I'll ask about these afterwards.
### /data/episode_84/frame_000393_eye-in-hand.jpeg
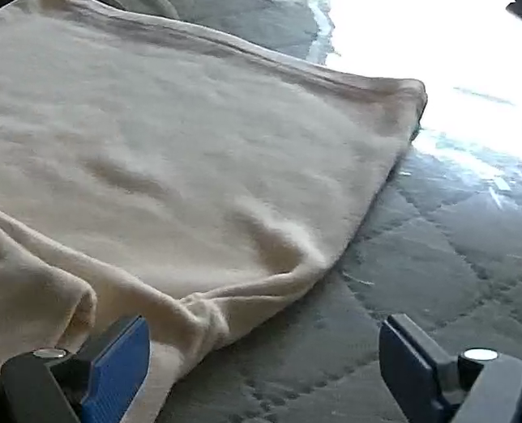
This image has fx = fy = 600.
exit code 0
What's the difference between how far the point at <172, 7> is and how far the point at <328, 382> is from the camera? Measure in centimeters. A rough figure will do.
21cm
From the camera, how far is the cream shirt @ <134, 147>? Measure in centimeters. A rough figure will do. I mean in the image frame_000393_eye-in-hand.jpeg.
28cm
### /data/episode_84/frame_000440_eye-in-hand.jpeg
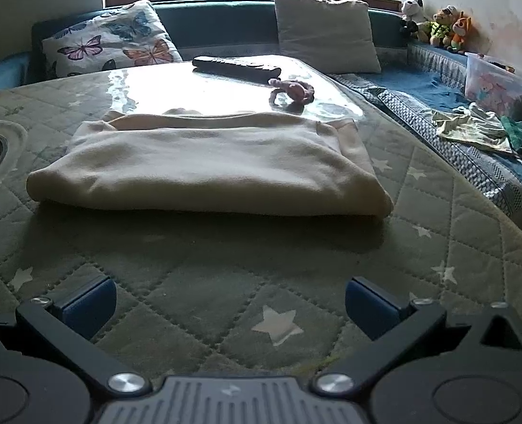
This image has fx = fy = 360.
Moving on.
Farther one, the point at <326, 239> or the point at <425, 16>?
the point at <425, 16>
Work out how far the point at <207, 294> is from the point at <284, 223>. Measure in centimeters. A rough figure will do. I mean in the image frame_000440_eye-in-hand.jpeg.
8cm
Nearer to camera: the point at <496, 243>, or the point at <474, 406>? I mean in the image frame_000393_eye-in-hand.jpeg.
the point at <474, 406>
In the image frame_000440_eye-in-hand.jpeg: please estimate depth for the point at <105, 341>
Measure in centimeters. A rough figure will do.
17cm
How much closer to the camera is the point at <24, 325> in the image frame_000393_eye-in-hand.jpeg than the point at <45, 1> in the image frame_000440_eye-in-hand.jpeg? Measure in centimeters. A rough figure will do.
127cm
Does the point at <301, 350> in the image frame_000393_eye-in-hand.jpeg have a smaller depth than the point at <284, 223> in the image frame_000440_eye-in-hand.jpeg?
yes
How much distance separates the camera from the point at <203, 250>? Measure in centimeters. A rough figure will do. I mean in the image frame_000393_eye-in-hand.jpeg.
23cm
